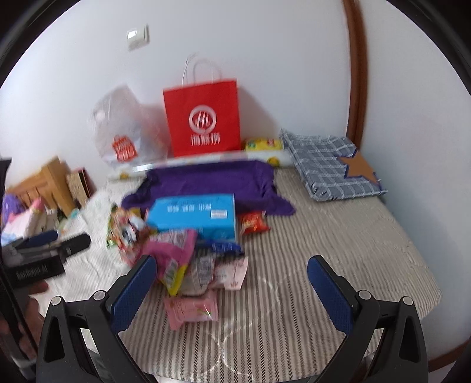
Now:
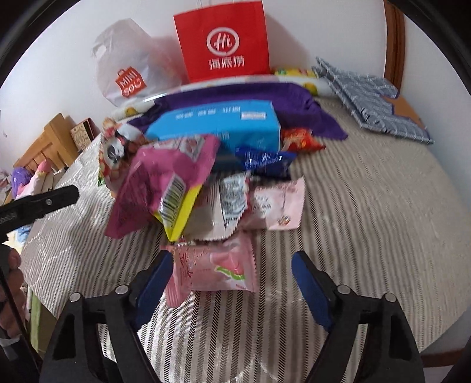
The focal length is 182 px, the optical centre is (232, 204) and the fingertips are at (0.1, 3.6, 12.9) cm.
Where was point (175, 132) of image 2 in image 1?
[168, 223]
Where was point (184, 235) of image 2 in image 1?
[178, 291]
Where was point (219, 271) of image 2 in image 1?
[198, 311]
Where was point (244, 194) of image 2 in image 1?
[211, 269]
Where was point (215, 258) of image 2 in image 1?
[196, 304]
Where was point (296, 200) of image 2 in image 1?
[242, 272]
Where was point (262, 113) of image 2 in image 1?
[224, 211]
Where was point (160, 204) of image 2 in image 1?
[164, 275]
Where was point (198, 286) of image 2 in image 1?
[187, 319]
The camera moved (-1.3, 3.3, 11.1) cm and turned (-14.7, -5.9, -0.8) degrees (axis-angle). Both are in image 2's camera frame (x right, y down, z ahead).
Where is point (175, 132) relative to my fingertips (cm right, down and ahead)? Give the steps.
Match in image 1: (168, 223)
Lens distortion: too large to triangulate
Estimated depth ≈ 17.1 cm
Right of the camera ≈ -5.8 cm
Down from the camera ≈ -7.4 cm
From the fingertips = (right, down, depth) - fingertips = (-5.8, -7.4, 17.1) - (0.1, 3.6, 12.9) = (-5.9, -11.0, 4.2) cm
Is that point where the fingertips would close? no
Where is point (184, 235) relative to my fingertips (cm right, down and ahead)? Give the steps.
Match in image 1: (178, 291)
Lens distortion: too large to triangulate
Estimated depth ≈ 13.4 cm
Right of the camera ≈ -3.7 cm
Down from the camera ≈ 2.3 cm
From the fingertips = (right, down, depth) - fingertips = (-3.7, 2.3, 13.4) - (0.1, 3.6, 12.9) = (-3.8, -1.3, 0.5) cm
Is that point where the fingertips would close? maybe
